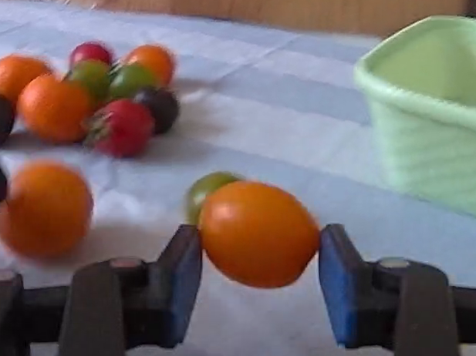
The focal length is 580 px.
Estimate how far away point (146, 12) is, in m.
0.560
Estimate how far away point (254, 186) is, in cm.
14.1
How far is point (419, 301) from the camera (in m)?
0.081
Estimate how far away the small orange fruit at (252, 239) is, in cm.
14.1
